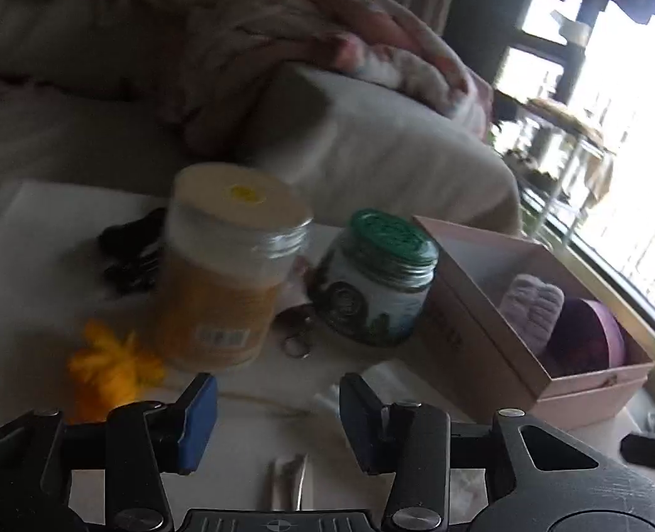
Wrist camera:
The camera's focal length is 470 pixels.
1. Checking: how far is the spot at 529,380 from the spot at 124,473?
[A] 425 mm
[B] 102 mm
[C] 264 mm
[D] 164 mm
C
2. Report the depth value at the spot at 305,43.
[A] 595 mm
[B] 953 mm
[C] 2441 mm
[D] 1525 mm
A
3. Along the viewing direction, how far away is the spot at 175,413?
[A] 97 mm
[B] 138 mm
A
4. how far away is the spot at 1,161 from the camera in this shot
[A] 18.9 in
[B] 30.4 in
A
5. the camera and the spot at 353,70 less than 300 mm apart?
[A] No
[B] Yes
A
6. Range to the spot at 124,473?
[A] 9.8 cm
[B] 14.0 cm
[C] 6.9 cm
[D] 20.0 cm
C
